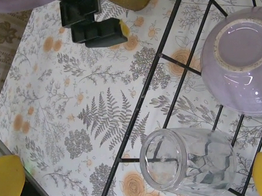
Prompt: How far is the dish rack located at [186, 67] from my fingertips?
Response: 178 millimeters

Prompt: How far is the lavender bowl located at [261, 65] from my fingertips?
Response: 148 millimeters

